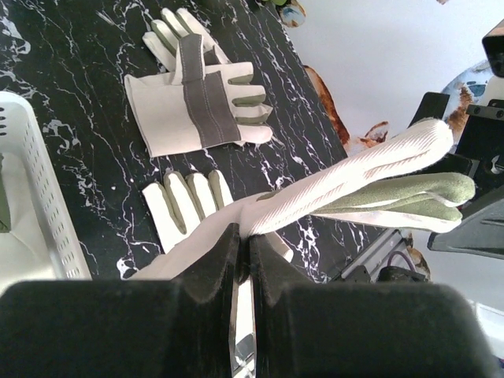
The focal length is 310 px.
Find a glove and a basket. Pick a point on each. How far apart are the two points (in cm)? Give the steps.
Glove: at (187, 110), depth ≈ 49.5 cm
Basket: at (21, 139), depth ≈ 32.8 cm
Difference across the image ≈ 16.5 cm
Depth difference = 49.5 - 32.8 = 16.7 cm
Straight-line distance = √(difference across the image² + depth difference²) = √(16.5² + 16.7²) = 23.5 cm
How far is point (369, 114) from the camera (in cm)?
74.6
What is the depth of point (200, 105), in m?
0.51
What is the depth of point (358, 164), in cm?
11.4
